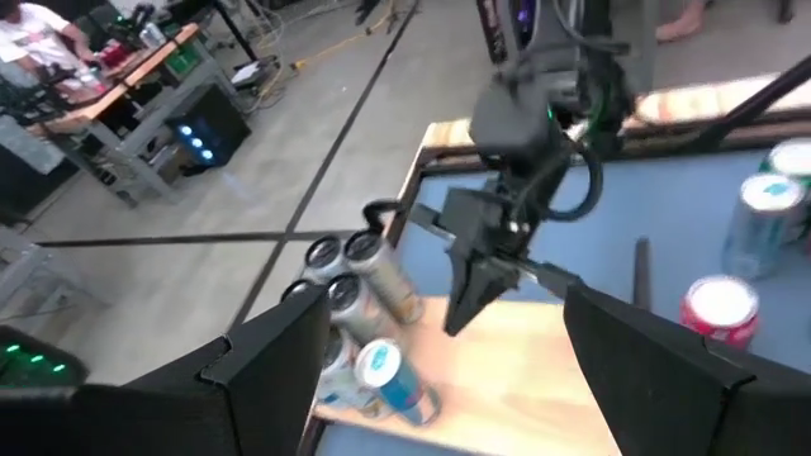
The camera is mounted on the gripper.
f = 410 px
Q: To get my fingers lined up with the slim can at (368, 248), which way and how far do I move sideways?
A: 2.5 inches to the left
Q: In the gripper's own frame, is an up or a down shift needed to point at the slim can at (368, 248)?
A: down
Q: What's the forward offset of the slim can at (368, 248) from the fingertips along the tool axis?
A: 15.2 inches
